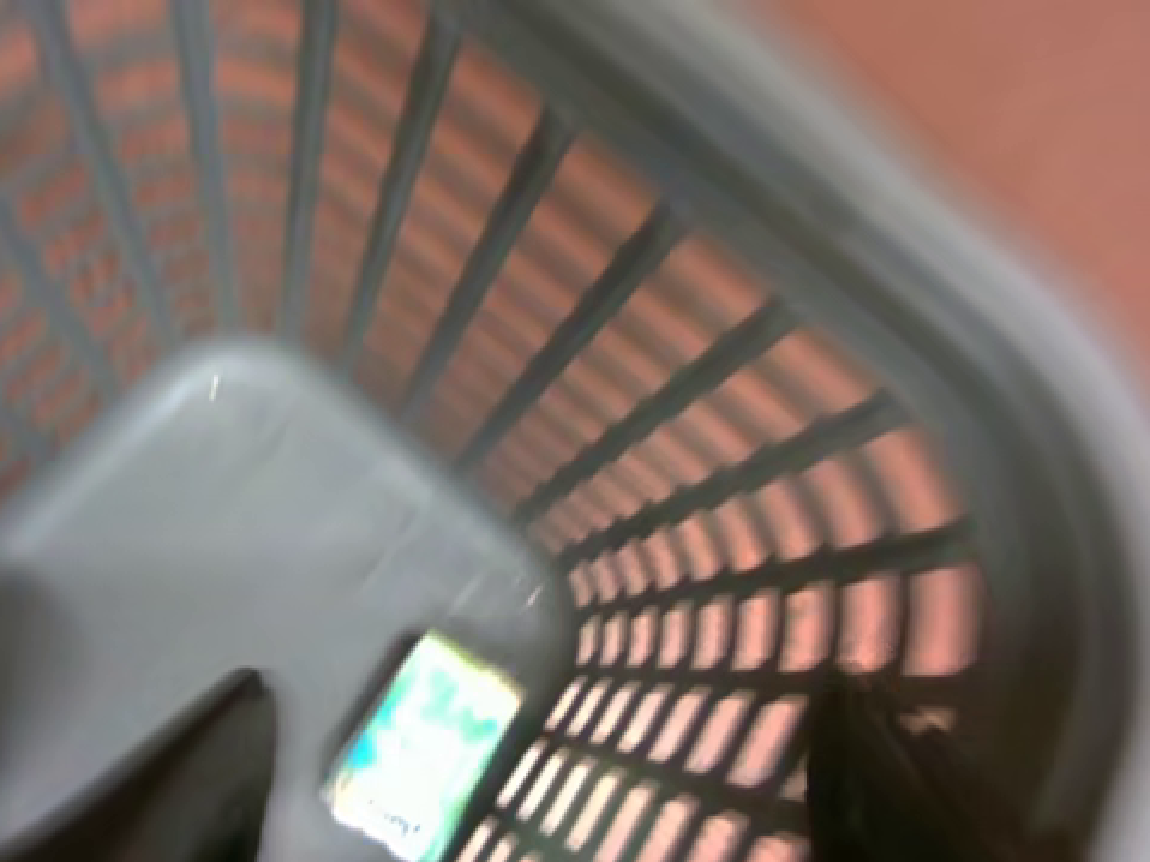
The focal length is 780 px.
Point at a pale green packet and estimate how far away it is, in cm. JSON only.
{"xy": [423, 745], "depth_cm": 31.6}
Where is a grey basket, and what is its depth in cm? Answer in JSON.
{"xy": [529, 224], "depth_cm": 21.1}
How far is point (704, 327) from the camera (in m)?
0.201
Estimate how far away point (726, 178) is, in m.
0.166
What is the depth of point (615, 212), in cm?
19.1
